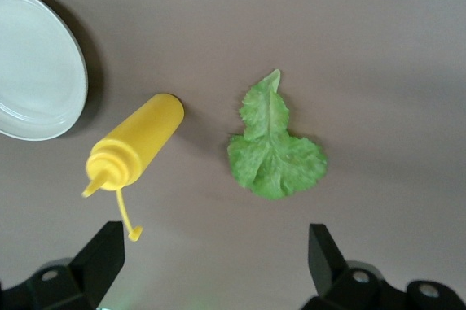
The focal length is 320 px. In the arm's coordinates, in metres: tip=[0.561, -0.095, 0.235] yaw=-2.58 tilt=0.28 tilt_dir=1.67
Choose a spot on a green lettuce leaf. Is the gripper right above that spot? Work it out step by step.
Green lettuce leaf: at (275, 151)
Spot straight below the gripper: (252, 99)
Gap right in the picture: about 0.029 m
Gap up in the picture: about -0.067 m
Picture right, in the arm's axes = (cos(yaw), sin(yaw)) = (cos(-2.58), sin(-2.58)) = (-0.846, -0.533)
Picture up, in the arm's axes = (-sin(yaw), cos(yaw)) = (0.533, -0.846)
Move = gap right * picture right + gap up * picture up = 0.029 * (-0.846, -0.533) + (-0.067) * (0.533, -0.846) = (-0.060, 0.041) m
Target = tip + move = (0.561, -0.095) + (-0.060, 0.041) = (0.501, -0.054) m
Length of the move = sqrt((-0.060)^2 + 0.041^2) = 0.073 m
Lined up (within 0.02 m)? 0.073 >= 0.02, so no
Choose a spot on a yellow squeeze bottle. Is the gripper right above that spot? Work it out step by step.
Yellow squeeze bottle: at (135, 143)
Spot straight below the gripper: (252, 99)
Gap right in the picture: about -0.095 m
Gap up in the picture: about -0.008 m
Picture right, in the arm's axes = (cos(yaw), sin(yaw)) = (cos(-2.58), sin(-2.58)) = (-0.846, -0.533)
Picture up, in the arm's axes = (-sin(yaw), cos(yaw)) = (0.533, -0.846)
Move = gap right * picture right + gap up * picture up = -0.095 * (-0.846, -0.533) + (-0.008) * (0.533, -0.846) = (0.076, 0.057) m
Target = tip + move = (0.561, -0.095) + (0.076, 0.057) = (0.637, -0.038) m
Length of the move = sqrt(0.076^2 + 0.057^2) = 0.095 m
Lined up (within 0.02 m)? 0.095 >= 0.02, so no
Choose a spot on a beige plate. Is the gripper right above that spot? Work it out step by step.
Beige plate: at (22, 74)
Spot straight below the gripper: (252, 99)
Gap right in the picture: about -0.300 m
Gap up in the picture: about 0.022 m
Picture right, in the arm's axes = (cos(yaw), sin(yaw)) = (cos(-2.58), sin(-2.58)) = (-0.846, -0.533)
Picture up, in the arm's axes = (-sin(yaw), cos(yaw)) = (0.533, -0.846)
Move = gap right * picture right + gap up * picture up = -0.300 * (-0.846, -0.533) + 0.022 * (0.533, -0.846) = (0.266, 0.141) m
Target = tip + move = (0.561, -0.095) + (0.266, 0.141) = (0.827, 0.046) m
Length of the move = sqrt(0.266^2 + 0.141^2) = 0.301 m
Lined up (within 0.02 m)? 0.301 >= 0.02, so no
